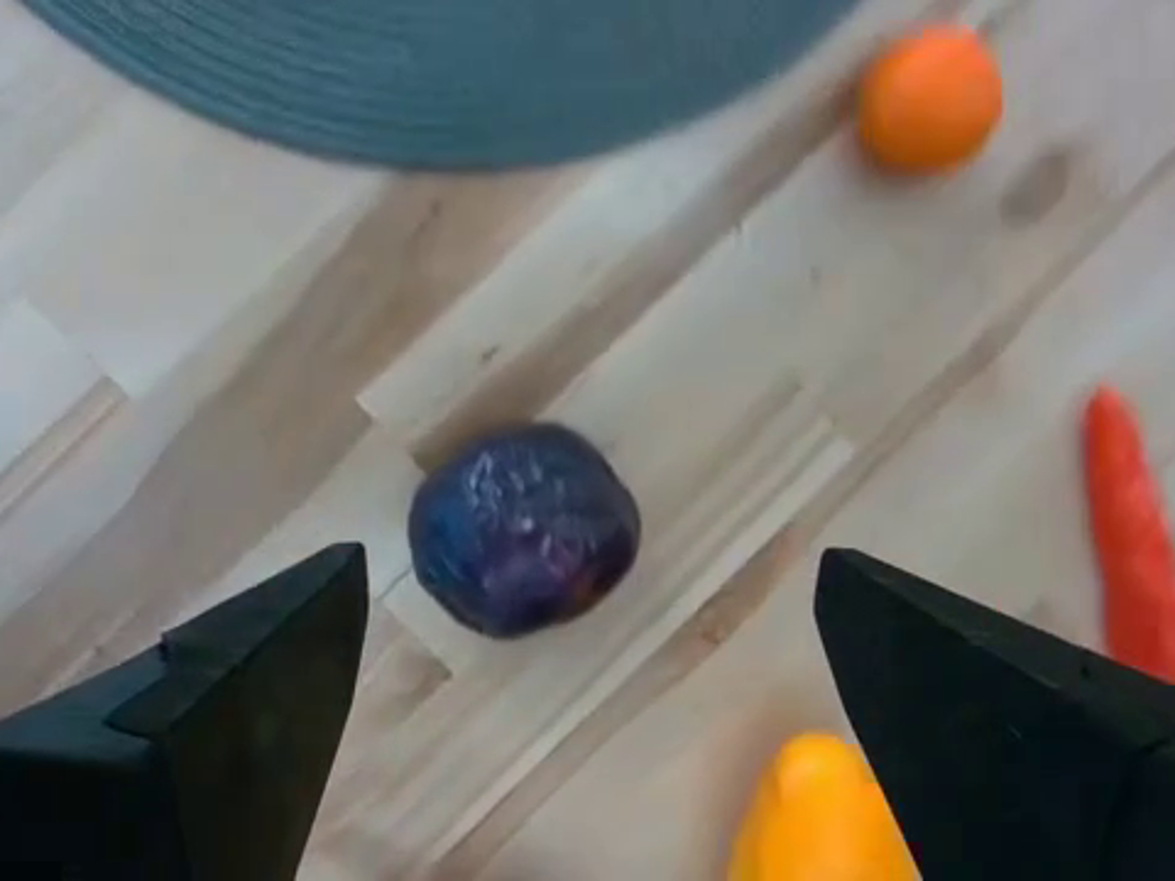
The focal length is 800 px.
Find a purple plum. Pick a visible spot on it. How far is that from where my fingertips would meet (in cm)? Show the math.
Where the fingertips would meet: pixel (610, 585), depth ≈ 11.0 cm
Purple plum: pixel (525, 529), depth ≈ 20.9 cm
Ahead = object depth − fingertip depth = 20.9 − 11.0 = 9.9 cm
Right of the fingertips ≈ -1.3 cm
Down from the fingertips ≈ 0.3 cm
Straight-line distance = √(ahead² + right² + down²) = √(9.9² + (-1.3)² + 0.3²) = 10.0 cm
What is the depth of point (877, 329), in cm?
27.2
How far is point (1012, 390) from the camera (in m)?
0.282
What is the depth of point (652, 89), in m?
0.251
